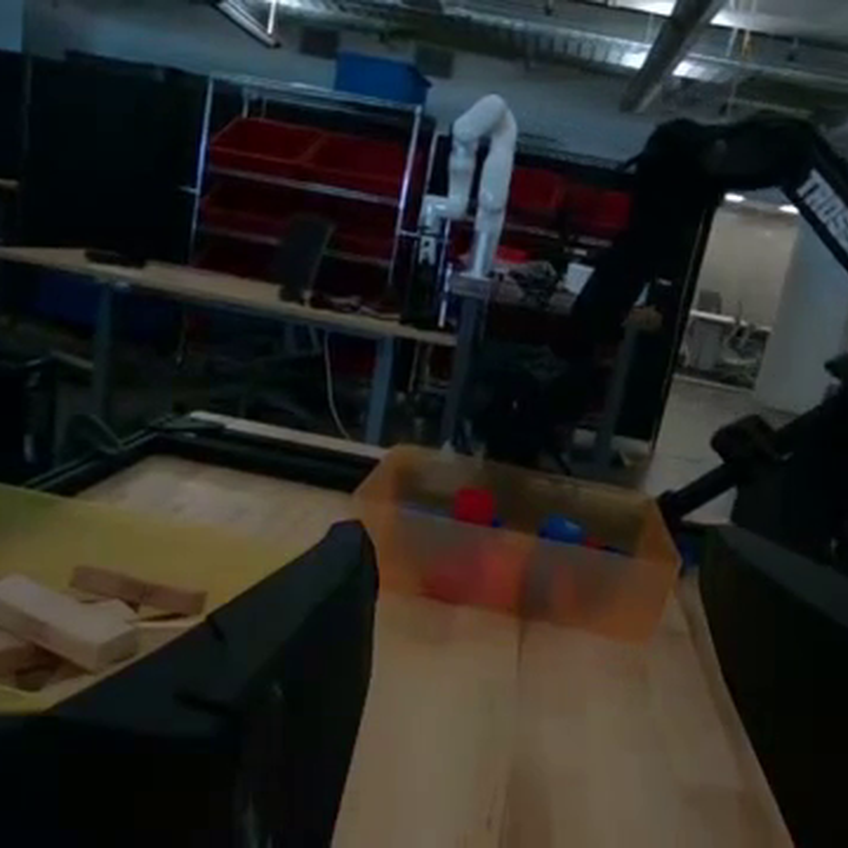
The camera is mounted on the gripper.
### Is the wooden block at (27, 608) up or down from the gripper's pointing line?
You'd move down.

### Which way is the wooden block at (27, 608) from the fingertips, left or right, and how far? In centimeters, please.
Close to 22.9 centimeters left.

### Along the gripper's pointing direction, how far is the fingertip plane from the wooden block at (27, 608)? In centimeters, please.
Estimated 21.6 centimeters.

